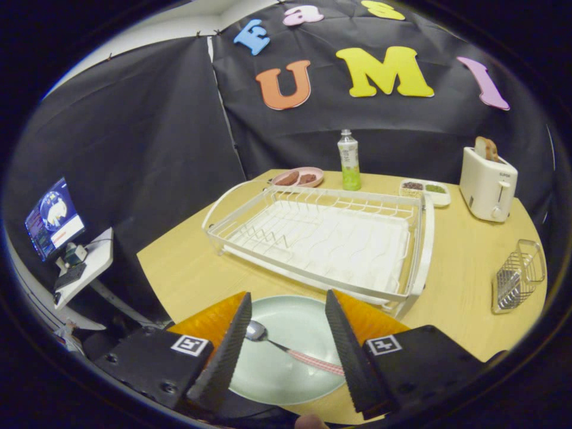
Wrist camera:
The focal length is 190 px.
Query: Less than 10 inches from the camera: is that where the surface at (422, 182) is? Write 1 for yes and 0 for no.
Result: 0
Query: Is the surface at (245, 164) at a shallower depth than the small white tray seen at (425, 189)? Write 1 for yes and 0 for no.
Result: 0
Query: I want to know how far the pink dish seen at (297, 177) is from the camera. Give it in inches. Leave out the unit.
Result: 30.3
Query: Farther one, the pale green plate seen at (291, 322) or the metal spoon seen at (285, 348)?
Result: pale green plate
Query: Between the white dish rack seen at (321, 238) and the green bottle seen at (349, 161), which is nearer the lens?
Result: white dish rack
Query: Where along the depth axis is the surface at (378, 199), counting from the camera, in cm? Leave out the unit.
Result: 37.3
